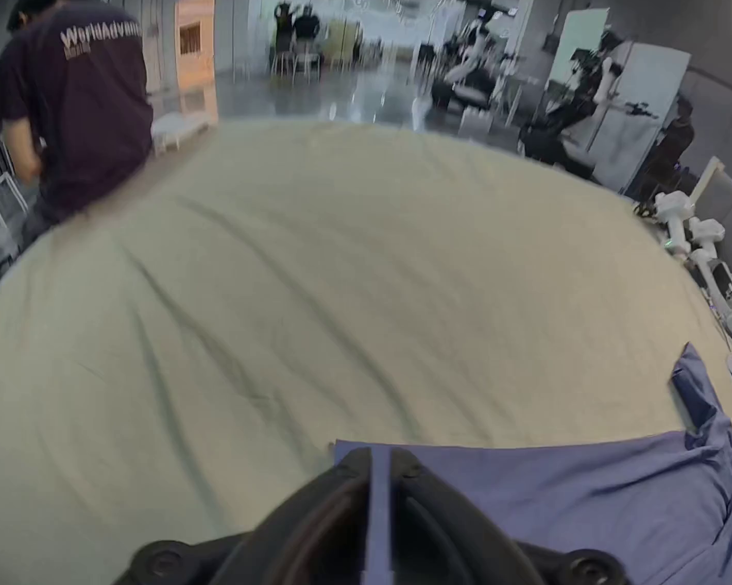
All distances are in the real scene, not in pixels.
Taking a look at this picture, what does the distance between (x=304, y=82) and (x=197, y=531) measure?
5.24 metres

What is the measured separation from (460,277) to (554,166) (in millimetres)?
2429

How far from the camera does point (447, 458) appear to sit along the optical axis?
7.07 inches

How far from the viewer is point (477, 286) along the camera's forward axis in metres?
0.31

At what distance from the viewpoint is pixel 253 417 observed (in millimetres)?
193

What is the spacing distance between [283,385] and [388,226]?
0.24 meters

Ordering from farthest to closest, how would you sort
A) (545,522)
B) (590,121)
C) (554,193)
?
(590,121) → (554,193) → (545,522)

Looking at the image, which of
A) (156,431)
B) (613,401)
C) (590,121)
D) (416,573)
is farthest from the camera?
(590,121)

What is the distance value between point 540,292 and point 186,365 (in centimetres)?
38.8

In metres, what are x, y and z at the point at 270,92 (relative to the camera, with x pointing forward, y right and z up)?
(3.369, -1.349, 2.805)

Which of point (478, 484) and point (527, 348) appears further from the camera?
point (527, 348)

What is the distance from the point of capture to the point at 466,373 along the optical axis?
23.4cm

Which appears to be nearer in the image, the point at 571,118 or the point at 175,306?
the point at 175,306

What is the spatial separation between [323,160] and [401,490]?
53.5cm

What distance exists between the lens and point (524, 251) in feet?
1.23

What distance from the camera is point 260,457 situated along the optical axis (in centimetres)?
17.4

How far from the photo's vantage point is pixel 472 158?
615mm

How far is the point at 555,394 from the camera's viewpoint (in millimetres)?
225

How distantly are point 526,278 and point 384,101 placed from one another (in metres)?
3.73

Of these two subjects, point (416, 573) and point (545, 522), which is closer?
point (416, 573)

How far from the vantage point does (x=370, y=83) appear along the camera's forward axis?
403.9 cm

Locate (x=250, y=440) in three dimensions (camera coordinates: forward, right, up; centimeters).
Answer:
(18.0, -8.5, -10.3)

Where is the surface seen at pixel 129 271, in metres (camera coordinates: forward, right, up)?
(0.283, -0.289, 0.035)
